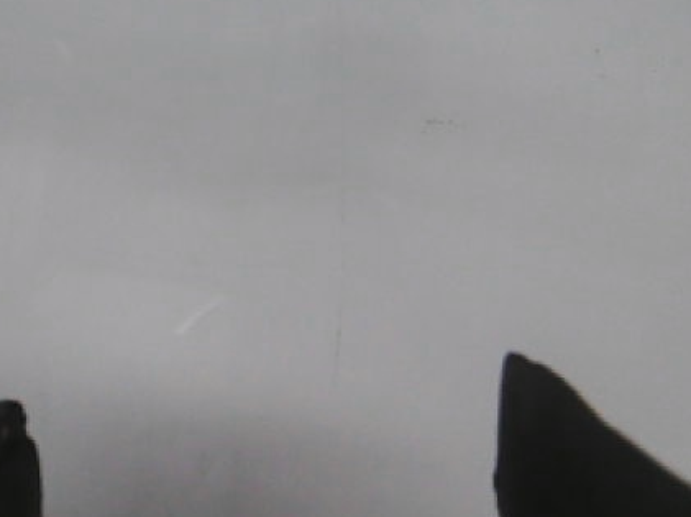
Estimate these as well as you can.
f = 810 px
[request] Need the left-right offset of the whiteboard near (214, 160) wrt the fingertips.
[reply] 2.0 centimetres left
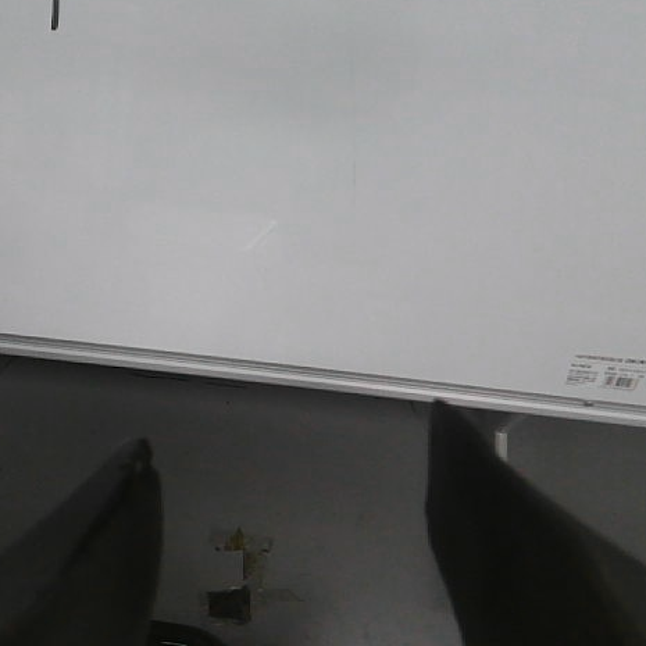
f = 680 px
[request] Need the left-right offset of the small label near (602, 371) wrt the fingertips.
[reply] 19.6 centimetres right
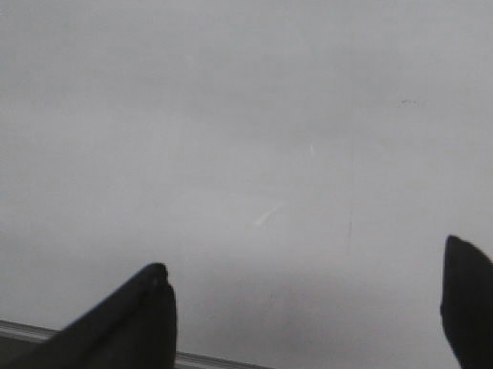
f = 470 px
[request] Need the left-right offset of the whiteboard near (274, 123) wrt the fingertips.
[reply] 2.2 centimetres left
